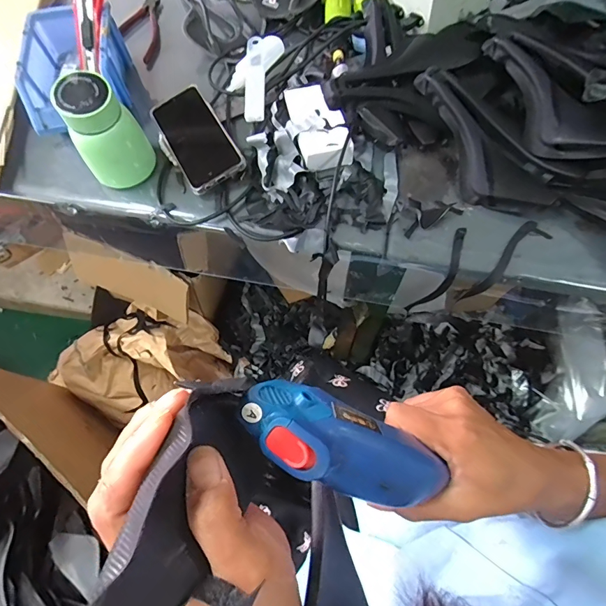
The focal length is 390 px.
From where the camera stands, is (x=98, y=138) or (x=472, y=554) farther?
(x=98, y=138)

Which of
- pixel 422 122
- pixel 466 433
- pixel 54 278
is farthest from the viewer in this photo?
pixel 54 278

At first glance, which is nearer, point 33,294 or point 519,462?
point 519,462

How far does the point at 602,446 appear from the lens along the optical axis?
1.083m

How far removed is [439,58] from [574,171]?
23.9 cm

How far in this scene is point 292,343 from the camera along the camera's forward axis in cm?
109.0

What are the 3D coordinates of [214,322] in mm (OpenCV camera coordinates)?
(-245, 55, 1083)

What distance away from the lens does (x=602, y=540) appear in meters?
0.270

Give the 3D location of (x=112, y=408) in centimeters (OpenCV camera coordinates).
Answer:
(-54.7, 30.2, 112.4)

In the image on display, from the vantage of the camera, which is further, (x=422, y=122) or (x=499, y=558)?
(x=422, y=122)

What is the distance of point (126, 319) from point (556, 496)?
95.7cm

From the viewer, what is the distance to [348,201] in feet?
1.662

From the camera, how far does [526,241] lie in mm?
483

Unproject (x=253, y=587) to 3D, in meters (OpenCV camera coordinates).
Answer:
(-0.020, 0.113, 0.155)

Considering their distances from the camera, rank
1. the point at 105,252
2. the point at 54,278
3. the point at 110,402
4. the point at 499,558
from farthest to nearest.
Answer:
the point at 54,278 > the point at 110,402 > the point at 105,252 > the point at 499,558

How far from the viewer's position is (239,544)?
0.156m

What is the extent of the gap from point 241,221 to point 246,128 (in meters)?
0.159

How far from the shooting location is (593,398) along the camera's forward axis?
1.066 metres

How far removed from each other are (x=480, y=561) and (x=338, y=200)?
42.1 centimetres

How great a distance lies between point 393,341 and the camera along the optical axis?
42.38 inches

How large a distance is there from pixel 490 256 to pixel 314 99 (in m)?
0.320

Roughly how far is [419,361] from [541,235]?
64.7 cm

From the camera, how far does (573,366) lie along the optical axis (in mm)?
1094
